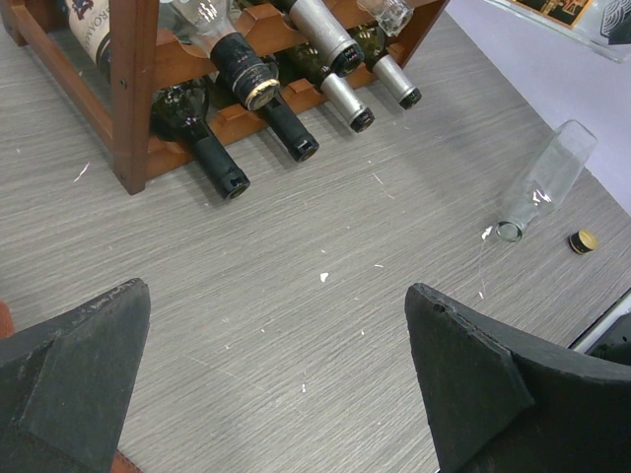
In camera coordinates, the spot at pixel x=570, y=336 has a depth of 494 millimeters.
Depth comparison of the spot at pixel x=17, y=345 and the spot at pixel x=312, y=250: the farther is the spot at pixel x=312, y=250.
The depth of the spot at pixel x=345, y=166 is 492 millimeters.
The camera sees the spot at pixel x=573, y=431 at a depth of 65 millimeters.
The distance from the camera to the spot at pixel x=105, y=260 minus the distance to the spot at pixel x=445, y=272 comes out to -133 millimeters.
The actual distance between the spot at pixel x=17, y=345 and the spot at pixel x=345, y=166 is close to 432 millimeters.
